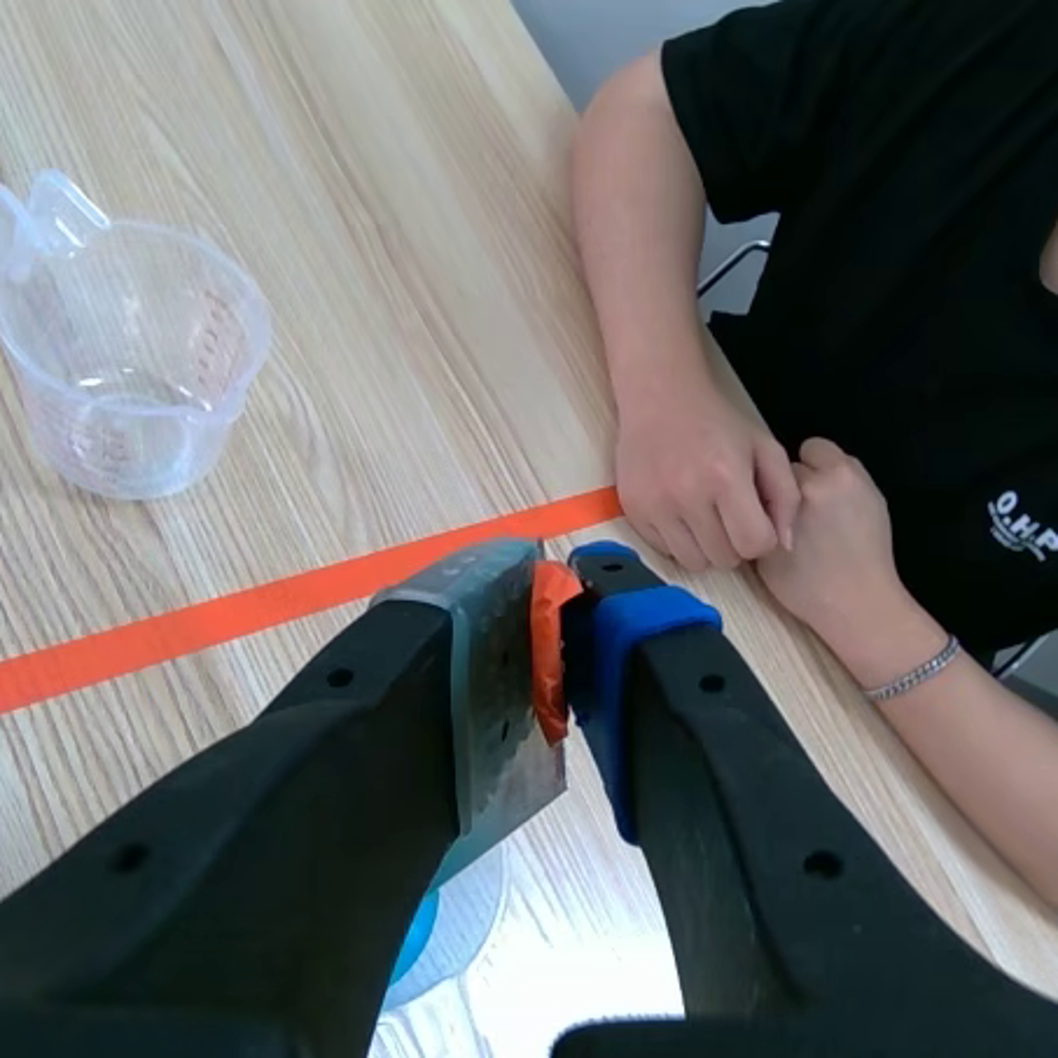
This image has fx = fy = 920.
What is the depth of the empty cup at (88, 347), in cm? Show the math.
True span ≈ 10.1 cm
Endpoints: (42, 454), (143, 223)
Span in pixels = √((143 - 42)² + (454 - 223)²) = 252 px
Depth = focal length · true span / span in pixels = 920 · 10.1 / 252 = 36.9 cm
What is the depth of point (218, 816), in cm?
6.7
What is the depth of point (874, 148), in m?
0.564
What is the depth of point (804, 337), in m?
0.641
